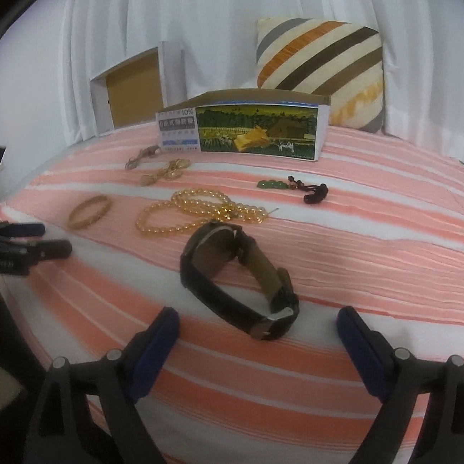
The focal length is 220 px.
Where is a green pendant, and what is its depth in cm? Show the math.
Position in the image: (263, 184)
Edge pixels: (257, 183), (288, 185)
Span in the image = √((288 − 257)² + (185 − 183)²) = 31 px
Actual span ≈ 3.4 cm
Depth = focal length × actual span ÷ span in the image = 220 × 3.4 ÷ 31 = 24.1 cm
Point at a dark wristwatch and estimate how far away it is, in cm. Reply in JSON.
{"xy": [216, 243], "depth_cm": 12.5}
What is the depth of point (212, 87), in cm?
56.9
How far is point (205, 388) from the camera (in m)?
0.086
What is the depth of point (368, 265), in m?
0.145
